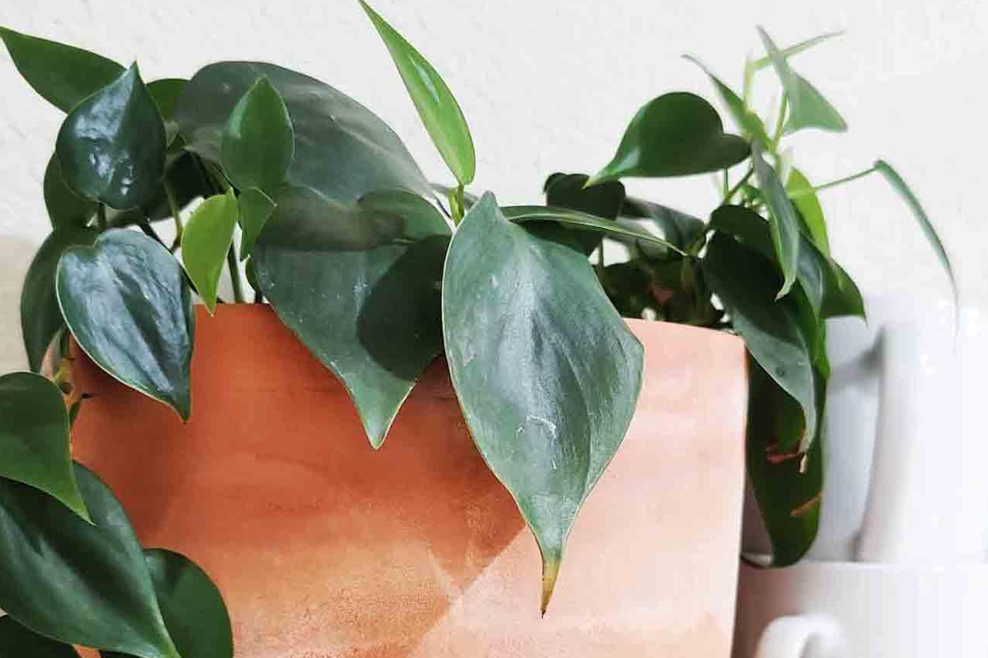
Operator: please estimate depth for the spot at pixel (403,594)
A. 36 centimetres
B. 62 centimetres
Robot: A. 36 centimetres
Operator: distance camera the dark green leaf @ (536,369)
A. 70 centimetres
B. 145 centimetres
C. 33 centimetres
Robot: C. 33 centimetres
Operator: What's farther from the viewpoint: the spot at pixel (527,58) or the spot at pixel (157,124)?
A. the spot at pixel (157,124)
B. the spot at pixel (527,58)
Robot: B. the spot at pixel (527,58)
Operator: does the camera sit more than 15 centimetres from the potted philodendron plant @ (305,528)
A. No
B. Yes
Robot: B. Yes
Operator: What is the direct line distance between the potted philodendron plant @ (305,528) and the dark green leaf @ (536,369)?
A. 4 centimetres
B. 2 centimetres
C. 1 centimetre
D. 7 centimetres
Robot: D. 7 centimetres
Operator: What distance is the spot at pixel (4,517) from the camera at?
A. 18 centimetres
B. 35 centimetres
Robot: B. 35 centimetres
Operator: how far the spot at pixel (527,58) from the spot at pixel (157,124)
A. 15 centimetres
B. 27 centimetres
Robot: B. 27 centimetres
